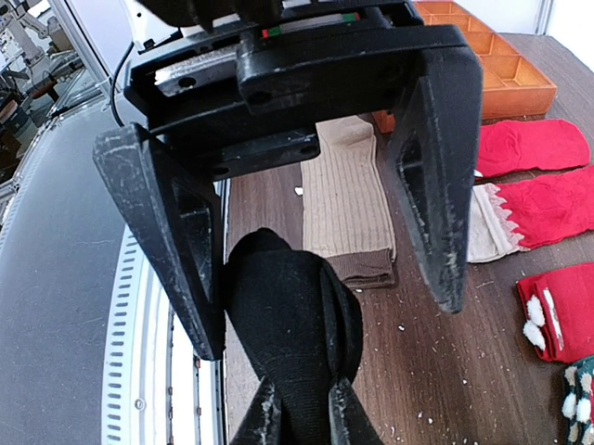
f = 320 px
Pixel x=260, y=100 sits 3.5 in from the camera.
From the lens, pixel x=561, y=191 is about 10.6 in away.
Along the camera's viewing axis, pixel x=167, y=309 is 11.3 in out.
